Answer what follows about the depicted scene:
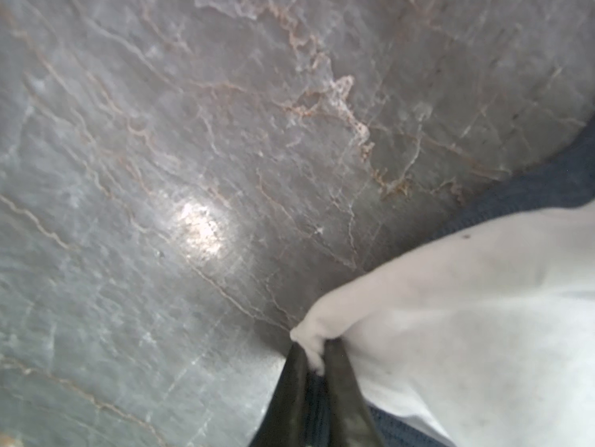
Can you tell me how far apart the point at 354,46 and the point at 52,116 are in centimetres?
8.9

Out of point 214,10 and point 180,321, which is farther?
point 180,321

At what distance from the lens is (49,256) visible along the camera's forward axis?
9.2 centimetres

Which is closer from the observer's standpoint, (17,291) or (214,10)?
(214,10)

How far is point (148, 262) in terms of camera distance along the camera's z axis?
92 millimetres

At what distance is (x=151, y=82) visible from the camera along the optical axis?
0.078m

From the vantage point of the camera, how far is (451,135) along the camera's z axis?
0.263ft

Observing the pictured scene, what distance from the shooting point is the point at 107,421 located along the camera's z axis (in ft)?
0.354

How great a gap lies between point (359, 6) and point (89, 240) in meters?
0.105

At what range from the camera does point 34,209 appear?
0.088 meters

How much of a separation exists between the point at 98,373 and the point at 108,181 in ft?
0.213

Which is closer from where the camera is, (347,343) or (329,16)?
(329,16)

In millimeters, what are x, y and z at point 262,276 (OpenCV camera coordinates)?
(-11, 16, 92)

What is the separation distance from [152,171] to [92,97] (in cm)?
2.4

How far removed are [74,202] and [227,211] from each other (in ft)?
0.151

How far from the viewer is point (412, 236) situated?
0.088 metres

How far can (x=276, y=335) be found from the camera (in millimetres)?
98

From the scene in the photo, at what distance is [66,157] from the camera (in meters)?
0.084

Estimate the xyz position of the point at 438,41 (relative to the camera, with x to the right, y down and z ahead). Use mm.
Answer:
(42, -50, 74)

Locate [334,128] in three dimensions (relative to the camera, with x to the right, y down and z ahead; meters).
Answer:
(0.012, -0.027, 0.080)

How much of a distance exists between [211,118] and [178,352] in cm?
7.6
